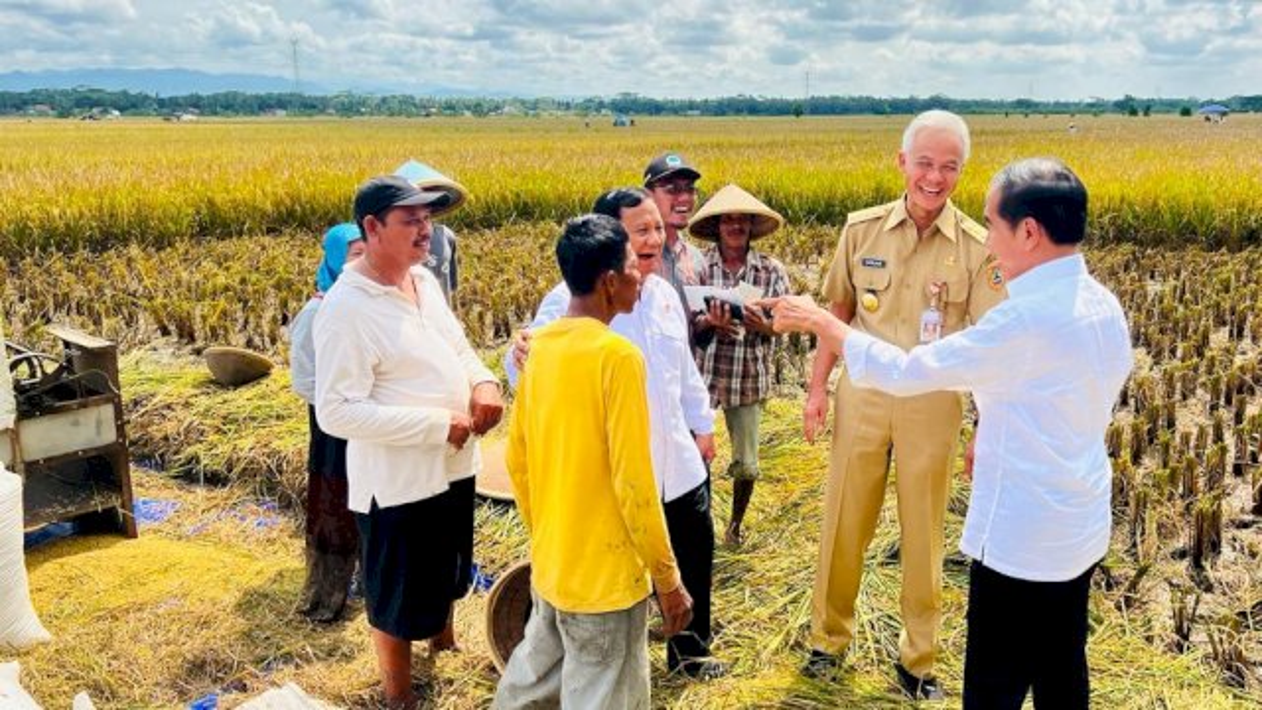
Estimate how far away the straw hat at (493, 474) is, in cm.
477.1
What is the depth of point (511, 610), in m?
3.277
